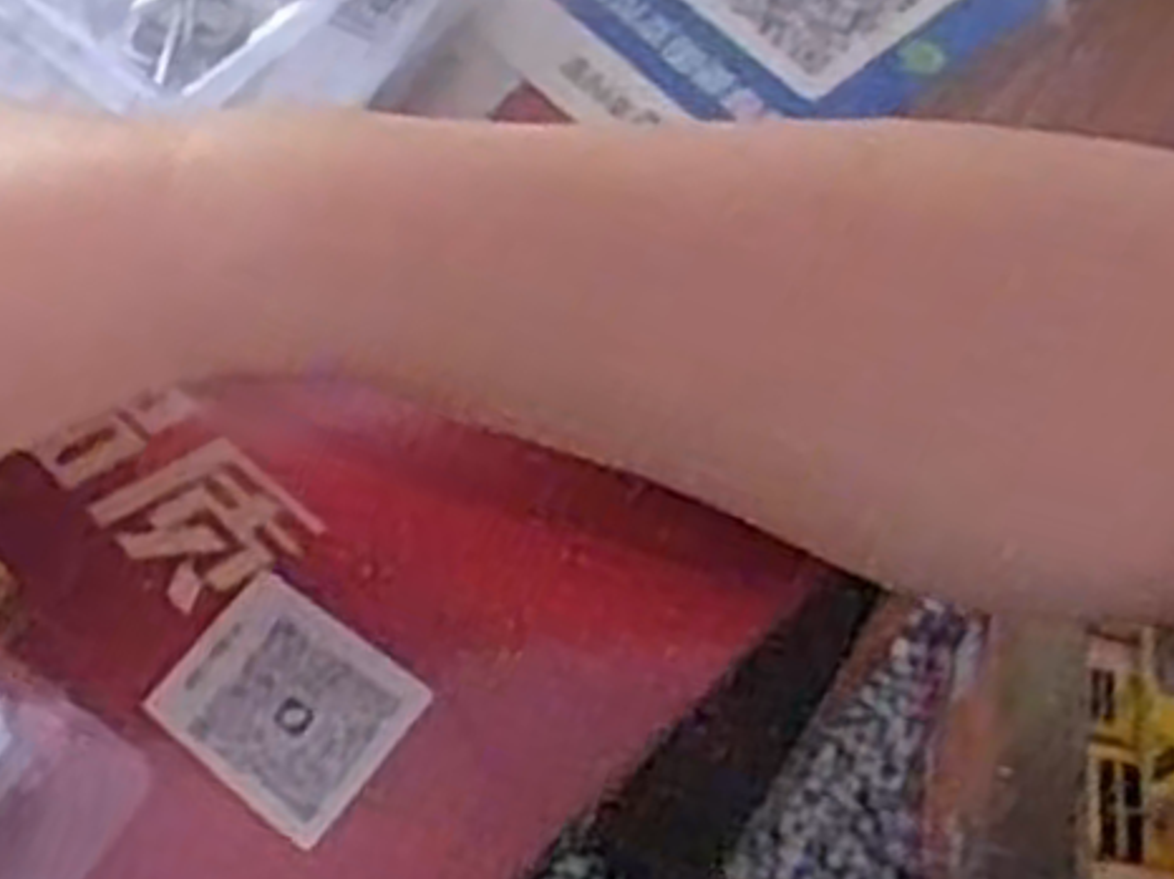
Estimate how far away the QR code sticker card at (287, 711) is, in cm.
32.6
